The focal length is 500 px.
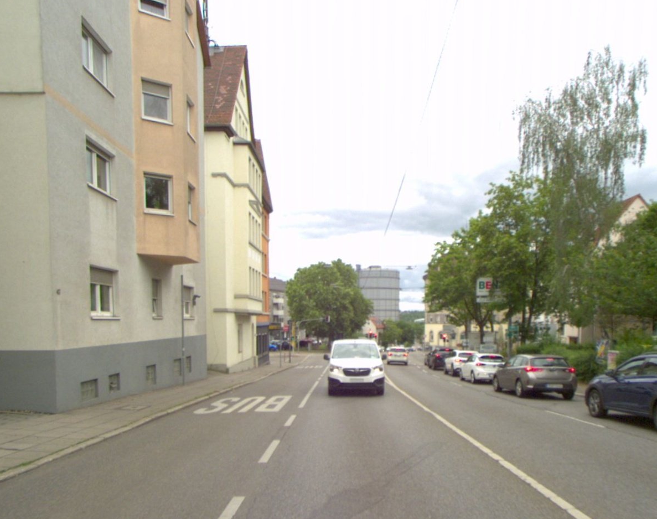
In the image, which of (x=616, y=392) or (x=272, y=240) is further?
(x=272, y=240)

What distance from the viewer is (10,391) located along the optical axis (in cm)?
1079

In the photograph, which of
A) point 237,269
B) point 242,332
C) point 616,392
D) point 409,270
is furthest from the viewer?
point 409,270

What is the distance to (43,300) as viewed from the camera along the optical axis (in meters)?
11.0

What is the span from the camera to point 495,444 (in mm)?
8632

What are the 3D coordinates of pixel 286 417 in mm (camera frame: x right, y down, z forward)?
(-995, 3705, 11357)

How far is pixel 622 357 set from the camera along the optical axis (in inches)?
708

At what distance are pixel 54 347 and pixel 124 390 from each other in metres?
3.73

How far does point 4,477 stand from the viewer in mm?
6285

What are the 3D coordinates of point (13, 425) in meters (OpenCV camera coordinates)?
(-6.48, 3.41, 9.96)

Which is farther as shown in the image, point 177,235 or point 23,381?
point 177,235

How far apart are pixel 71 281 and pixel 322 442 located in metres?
7.45

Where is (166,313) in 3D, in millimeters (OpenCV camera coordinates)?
(-5830, 1995, 18077)

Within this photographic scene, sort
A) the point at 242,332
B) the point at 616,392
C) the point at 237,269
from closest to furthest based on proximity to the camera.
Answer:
the point at 616,392, the point at 237,269, the point at 242,332

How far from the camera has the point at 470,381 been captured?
23.3 m

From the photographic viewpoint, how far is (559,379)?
601 inches

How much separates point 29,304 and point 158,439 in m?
4.47

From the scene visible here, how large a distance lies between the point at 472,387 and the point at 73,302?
56.3 ft

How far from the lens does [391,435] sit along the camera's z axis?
9.60 meters

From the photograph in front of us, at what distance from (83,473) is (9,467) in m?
1.12

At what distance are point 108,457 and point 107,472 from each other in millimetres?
1079

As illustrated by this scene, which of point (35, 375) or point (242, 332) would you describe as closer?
point (35, 375)

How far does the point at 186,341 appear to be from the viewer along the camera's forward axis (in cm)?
2024
